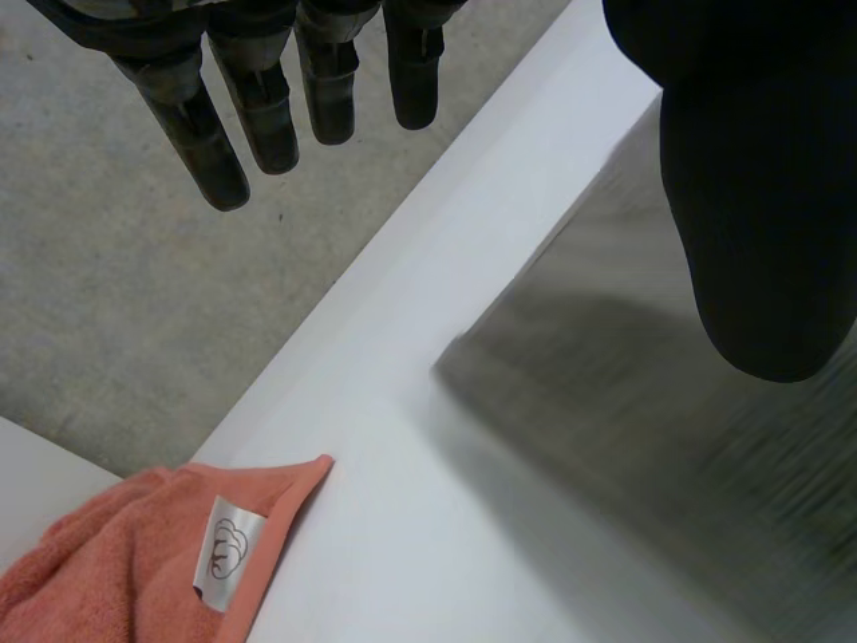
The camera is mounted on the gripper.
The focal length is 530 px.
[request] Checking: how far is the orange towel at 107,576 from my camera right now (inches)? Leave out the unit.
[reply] 13.5
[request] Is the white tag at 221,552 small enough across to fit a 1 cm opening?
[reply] no
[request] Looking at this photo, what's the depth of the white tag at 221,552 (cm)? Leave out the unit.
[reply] 28.1
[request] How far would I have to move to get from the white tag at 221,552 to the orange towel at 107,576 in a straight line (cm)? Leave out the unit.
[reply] 12.5
